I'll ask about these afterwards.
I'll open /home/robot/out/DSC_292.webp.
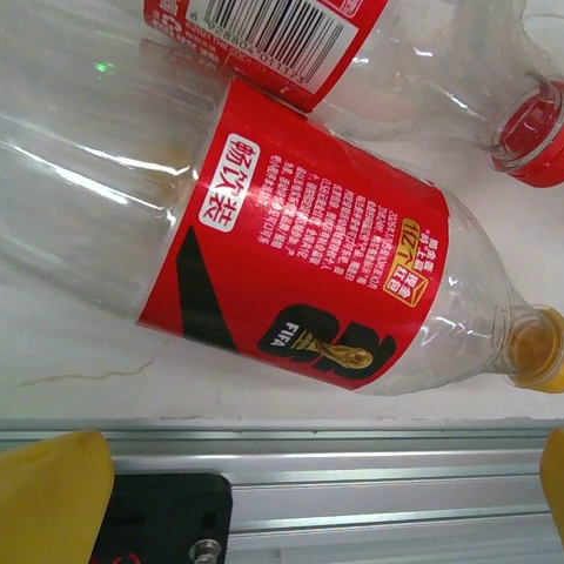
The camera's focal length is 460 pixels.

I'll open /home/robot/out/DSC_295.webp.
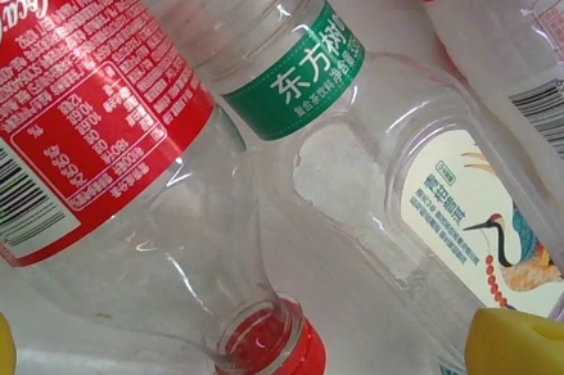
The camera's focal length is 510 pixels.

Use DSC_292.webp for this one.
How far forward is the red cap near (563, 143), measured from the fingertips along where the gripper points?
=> ~0.073 meters.
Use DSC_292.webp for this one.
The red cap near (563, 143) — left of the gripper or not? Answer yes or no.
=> No.
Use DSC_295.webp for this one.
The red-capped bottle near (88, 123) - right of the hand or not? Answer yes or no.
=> No.
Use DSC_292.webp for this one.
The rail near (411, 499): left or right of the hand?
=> Right.
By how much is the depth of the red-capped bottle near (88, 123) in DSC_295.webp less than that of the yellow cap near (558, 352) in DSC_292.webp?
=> 0.072 meters.
